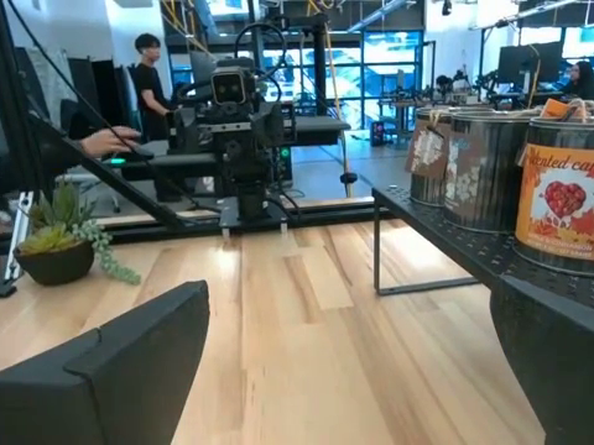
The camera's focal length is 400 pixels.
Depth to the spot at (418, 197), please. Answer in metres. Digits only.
0.407
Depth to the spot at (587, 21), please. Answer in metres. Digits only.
4.173
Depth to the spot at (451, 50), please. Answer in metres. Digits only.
4.505
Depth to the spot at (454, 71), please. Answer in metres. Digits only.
4.545
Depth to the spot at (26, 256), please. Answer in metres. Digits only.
0.555
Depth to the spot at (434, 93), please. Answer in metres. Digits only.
4.533
